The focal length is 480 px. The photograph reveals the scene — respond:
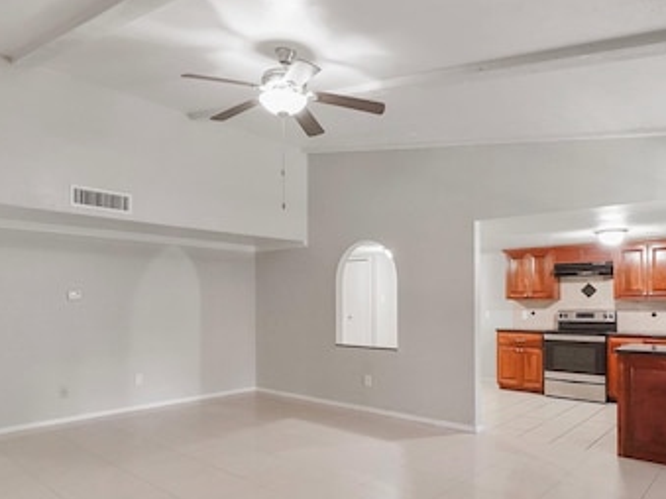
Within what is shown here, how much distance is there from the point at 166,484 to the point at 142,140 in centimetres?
309

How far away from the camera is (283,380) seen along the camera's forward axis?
6.64 meters

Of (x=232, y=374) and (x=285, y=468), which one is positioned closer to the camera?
(x=285, y=468)

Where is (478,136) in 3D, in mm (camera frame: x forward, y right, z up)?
(4866, 1431, 1070)

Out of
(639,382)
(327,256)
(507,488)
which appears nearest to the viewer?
(507,488)

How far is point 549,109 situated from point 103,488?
445cm

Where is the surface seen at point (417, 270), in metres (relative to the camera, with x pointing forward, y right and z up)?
(5.40, 0.95, -0.27)

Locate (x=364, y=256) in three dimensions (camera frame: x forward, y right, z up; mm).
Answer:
(9286, 610, -197)

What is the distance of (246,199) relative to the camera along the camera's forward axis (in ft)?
18.4

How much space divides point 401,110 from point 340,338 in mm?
2935

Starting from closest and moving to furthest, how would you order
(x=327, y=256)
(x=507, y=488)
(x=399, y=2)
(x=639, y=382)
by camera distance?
(x=399, y=2)
(x=507, y=488)
(x=639, y=382)
(x=327, y=256)

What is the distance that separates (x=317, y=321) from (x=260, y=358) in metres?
1.30

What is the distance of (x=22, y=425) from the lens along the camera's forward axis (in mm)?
4944

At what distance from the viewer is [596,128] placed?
422 cm

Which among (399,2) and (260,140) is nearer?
(399,2)

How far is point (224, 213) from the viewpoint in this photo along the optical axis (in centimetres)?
538

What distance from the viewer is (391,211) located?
5.65 meters

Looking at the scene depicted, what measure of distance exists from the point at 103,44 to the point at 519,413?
5620 millimetres

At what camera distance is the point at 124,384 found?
5761 mm

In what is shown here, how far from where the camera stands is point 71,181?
13.9ft

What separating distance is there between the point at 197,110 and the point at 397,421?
154 inches

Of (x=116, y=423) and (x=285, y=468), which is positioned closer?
(x=285, y=468)

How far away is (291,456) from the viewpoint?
4.07 metres
